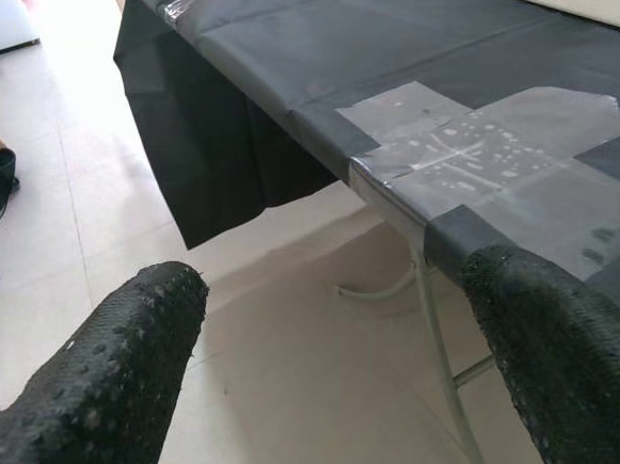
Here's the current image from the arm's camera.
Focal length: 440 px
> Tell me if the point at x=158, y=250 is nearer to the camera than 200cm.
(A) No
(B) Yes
B
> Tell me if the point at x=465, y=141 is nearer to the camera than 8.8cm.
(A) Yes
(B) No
B
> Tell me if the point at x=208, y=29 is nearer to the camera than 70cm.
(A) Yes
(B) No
A
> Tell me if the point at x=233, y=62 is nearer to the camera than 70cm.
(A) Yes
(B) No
A
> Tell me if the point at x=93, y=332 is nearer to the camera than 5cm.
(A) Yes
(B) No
B
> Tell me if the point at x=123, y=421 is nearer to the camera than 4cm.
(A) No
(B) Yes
A
